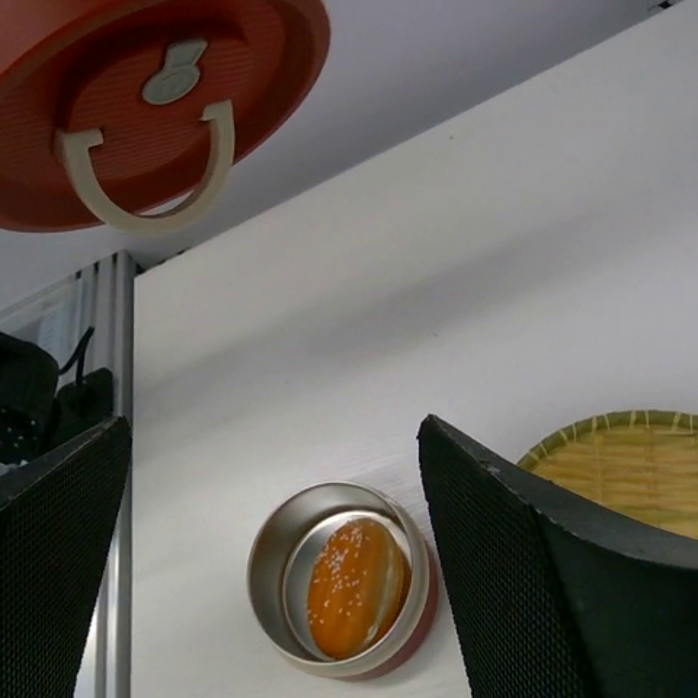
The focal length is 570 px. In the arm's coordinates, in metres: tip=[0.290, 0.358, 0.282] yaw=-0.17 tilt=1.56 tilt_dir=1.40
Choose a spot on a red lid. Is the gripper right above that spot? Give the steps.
Red lid: at (9, 73)
Spot straight below the gripper: (449, 647)
Gap right in the picture: about -0.018 m
Gap up in the picture: about 0.036 m
Picture right, in the arm's axes = (cos(yaw), sin(yaw)) = (cos(-0.17), sin(-0.17)) = (0.986, -0.169)
Picture up, in the arm's axes = (-sin(yaw), cos(yaw)) = (0.169, 0.986)
Move = gap right * picture right + gap up * picture up = -0.018 * (0.986, -0.169) + 0.036 * (0.169, 0.986) = (-0.012, 0.039) m
Target = tip + move = (0.290, 0.358) + (-0.012, 0.039) = (0.278, 0.397) m
Length of the move = sqrt((-0.012)^2 + 0.039^2) = 0.041 m
Lined up (within 0.02 m)? 0.041 >= 0.02, so no
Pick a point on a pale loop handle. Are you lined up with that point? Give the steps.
Pale loop handle: at (76, 144)
Spot straight below the gripper: (449, 647)
Gap right in the picture: about -0.028 m
Gap up in the picture: about 0.058 m
Picture right, in the arm's axes = (cos(yaw), sin(yaw)) = (cos(-0.17), sin(-0.17)) = (0.986, -0.169)
Picture up, in the arm's axes = (-sin(yaw), cos(yaw)) = (0.169, 0.986)
Move = gap right * picture right + gap up * picture up = -0.028 * (0.986, -0.169) + 0.058 * (0.169, 0.986) = (-0.018, 0.062) m
Target = tip + move = (0.290, 0.358) + (-0.018, 0.062) = (0.272, 0.420) m
Length of the move = sqrt((-0.018)^2 + 0.062^2) = 0.065 m
Lined up (within 0.02 m)? 0.065 >= 0.02, so no
